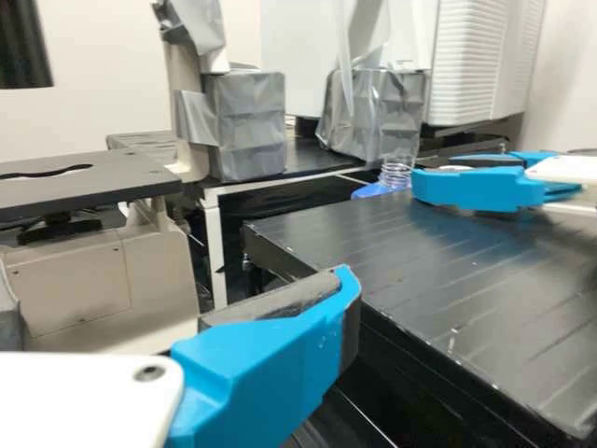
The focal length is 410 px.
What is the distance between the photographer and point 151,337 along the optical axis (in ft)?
1.34

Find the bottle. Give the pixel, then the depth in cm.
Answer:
(396, 174), 42.4 cm

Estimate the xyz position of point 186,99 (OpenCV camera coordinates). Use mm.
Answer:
(-107, -120, 391)

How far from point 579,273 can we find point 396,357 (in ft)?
0.42

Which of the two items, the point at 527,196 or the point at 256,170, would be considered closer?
the point at 527,196

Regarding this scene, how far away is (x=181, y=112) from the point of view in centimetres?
39.8

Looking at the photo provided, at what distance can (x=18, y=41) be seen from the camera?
12.52 inches

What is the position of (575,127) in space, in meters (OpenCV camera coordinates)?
(0.457, -0.161, 0.680)

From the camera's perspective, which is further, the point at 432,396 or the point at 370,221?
the point at 370,221

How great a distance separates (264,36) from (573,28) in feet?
1.60

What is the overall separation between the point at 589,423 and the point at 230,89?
36.6cm

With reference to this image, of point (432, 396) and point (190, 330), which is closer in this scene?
point (432, 396)

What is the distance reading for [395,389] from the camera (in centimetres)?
20.8

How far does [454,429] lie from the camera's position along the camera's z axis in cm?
17.9

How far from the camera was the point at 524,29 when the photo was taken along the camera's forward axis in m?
0.61

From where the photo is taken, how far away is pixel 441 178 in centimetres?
34.2

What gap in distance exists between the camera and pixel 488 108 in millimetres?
590

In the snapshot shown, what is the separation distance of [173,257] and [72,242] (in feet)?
0.29
